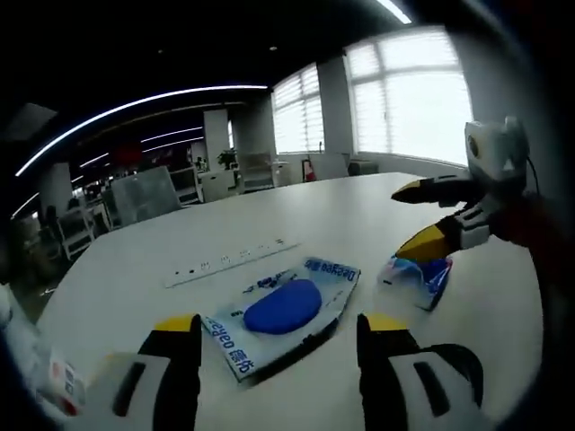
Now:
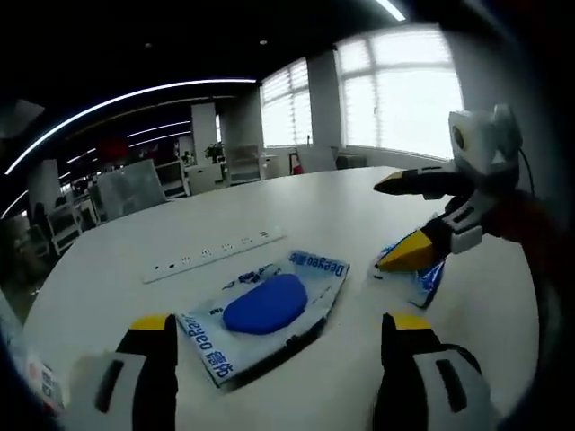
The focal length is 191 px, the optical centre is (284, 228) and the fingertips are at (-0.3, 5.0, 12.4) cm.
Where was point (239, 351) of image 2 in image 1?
[259, 349]
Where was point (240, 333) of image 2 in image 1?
[260, 333]
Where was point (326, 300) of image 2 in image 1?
[338, 303]
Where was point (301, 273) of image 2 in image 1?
[316, 278]
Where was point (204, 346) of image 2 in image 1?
[227, 344]
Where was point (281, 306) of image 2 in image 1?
[298, 308]
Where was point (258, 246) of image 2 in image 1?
[275, 253]
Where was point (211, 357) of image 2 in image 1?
[234, 355]
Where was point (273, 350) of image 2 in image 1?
[291, 348]
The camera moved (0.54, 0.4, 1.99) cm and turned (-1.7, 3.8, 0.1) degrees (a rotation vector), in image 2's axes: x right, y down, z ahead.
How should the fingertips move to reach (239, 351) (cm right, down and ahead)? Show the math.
In image 1: (259, 349)
Lens distortion: too large to triangulate
Estimated depth ≈ 14.7 cm
Right of the camera ≈ -4.2 cm
Down from the camera ≈ 11.4 cm
Offset = (right, down, depth) - fingertips = (-4.2, 11.4, 14.7) - (-0.3, 5.0, 12.4) = (-3.9, 6.4, 2.3) cm
Between the fingers? no
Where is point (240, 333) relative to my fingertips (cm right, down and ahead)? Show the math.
In image 1: (260, 333)
Lens distortion: too large to triangulate
Estimated depth ≈ 16.8 cm
Right of the camera ≈ -4.5 cm
Down from the camera ≈ 10.7 cm
Offset = (right, down, depth) - fingertips = (-4.5, 10.7, 16.8) - (-0.3, 5.0, 12.4) = (-4.2, 5.7, 4.4) cm
Between the fingers? no
